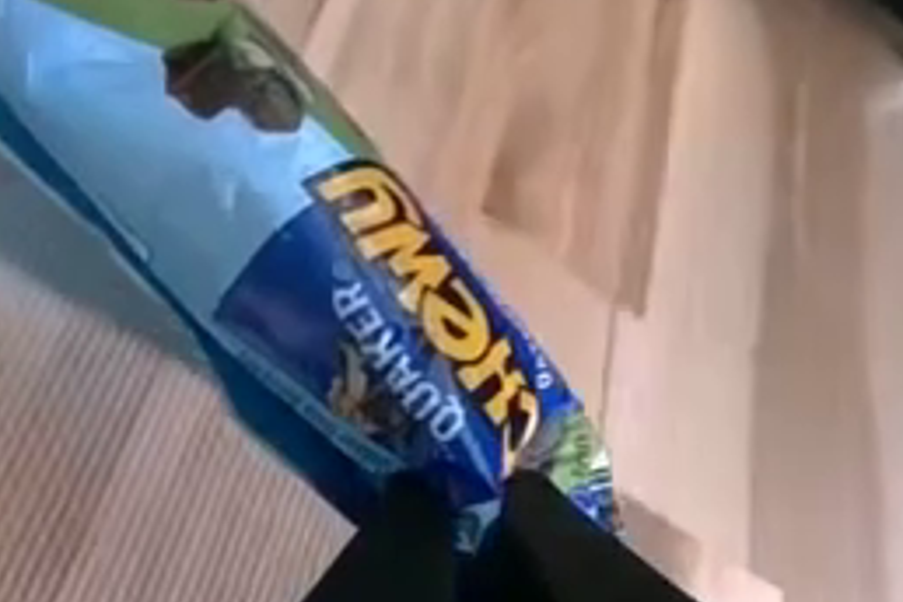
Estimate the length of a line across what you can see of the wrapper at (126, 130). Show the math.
True size: about 2.6 cm
Edge pixels: (54, 196), (255, 16)
Size in the image = sqrt((255 - 54)^2 + (196 - 16)^2) = 270 px
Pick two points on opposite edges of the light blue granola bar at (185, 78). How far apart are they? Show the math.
True size: about 2.6 cm
Edge pixels: (54, 196), (257, 14)
Size in the image = sqrt((257 - 54)^2 + (196 - 14)^2) = 273 px
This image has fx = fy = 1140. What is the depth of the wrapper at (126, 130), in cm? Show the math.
Depth = focal length * true size / size in the image = 1140 * 2.6 / 270 = 11.0 cm
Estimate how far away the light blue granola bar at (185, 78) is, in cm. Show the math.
Depth = focal length * true size / size in the image = 1140 * 2.6 / 273 = 10.9 cm
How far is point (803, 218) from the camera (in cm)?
28.8
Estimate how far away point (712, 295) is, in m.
0.254
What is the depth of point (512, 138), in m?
0.238
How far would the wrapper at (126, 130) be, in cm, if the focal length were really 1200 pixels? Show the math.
Depth = focal length * true size / size in the image = 1200 * 2.6 / 270 = 11.6 cm
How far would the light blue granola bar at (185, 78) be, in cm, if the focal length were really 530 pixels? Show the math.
Depth = focal length * true size / size in the image = 530 * 2.6 / 273 = 5.0 cm
